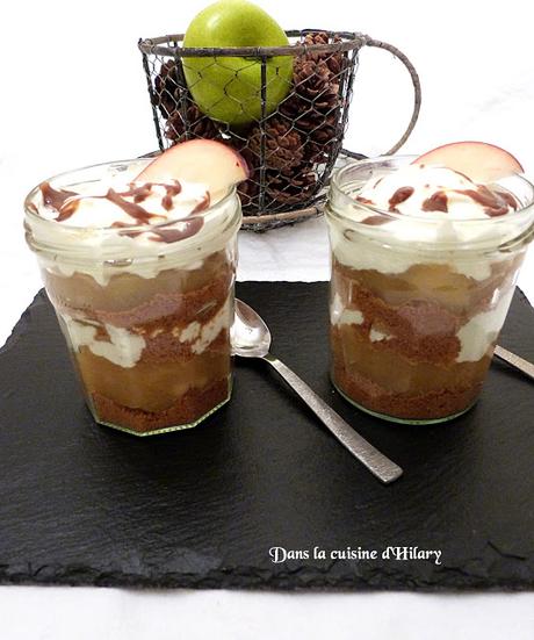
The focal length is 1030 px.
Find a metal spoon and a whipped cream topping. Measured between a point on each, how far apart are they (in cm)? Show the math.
Metal spoon: pixel (344, 432), depth ≈ 42.6 cm
Whipped cream topping: pixel (127, 222), depth ≈ 40.1 cm
Offset across the image ≈ 12.0 cm
Depth offset = 42.6 - 40.1 = 2.5 cm
Straight-line distance = √(offset across the image² + depth offset²) = √(12.0² + 2.5²) = 12.3 cm
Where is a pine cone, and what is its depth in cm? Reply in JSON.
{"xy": [316, 99], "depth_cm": 58.7}
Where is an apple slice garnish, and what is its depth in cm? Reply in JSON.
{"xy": [199, 166], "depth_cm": 43.7}
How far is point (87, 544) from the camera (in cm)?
38.5
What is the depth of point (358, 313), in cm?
43.1
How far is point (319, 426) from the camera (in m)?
0.437
